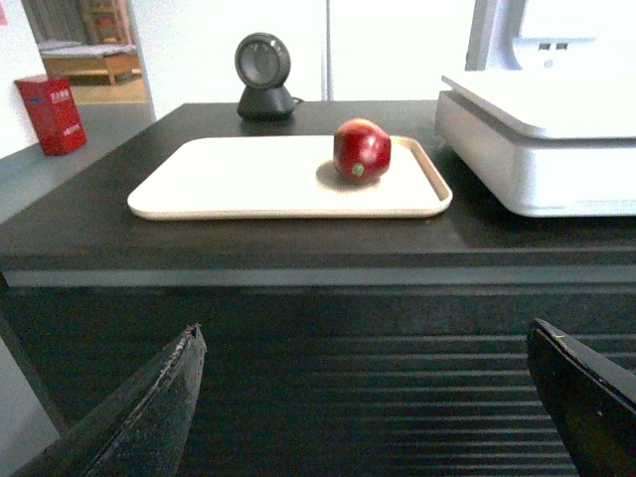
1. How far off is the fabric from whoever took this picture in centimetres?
I don't see the fabric anywhere in the frame.
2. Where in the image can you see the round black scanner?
(264, 89)
